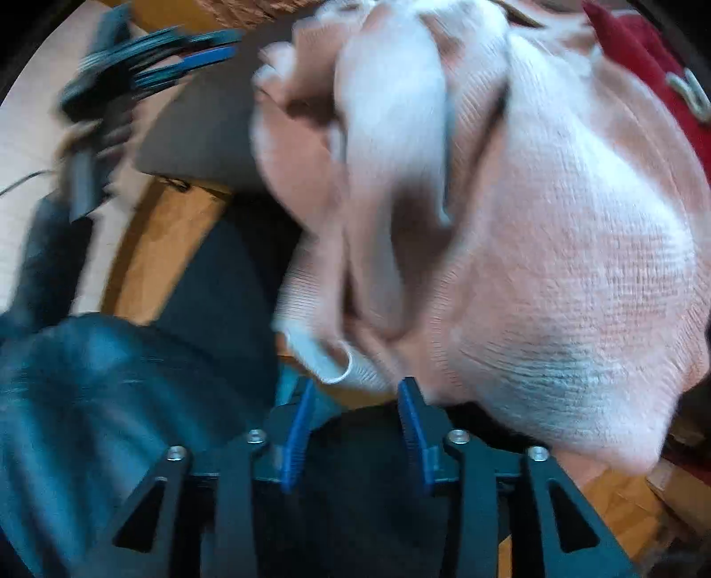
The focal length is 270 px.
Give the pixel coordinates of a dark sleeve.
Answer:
(55, 255)

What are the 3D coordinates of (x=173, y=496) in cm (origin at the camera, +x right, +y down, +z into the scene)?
(-4.6, 4.8, 4.4)

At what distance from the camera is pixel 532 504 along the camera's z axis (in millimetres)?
44

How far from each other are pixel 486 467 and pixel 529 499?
1.7 cm

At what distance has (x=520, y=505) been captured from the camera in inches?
1.99

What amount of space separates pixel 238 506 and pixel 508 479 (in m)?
0.074

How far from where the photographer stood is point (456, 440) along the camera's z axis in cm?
7.2

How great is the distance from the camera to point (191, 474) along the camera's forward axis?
0.057 metres

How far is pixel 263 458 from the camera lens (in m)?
0.068

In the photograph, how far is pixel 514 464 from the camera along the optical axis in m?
0.062

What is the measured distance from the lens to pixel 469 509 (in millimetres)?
46

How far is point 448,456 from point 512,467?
0.021 meters

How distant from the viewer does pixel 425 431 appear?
0.080 metres

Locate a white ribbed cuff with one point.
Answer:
[329, 360]

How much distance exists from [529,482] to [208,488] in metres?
0.090

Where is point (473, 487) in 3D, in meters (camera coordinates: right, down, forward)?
(0.030, 0.045, 0.053)
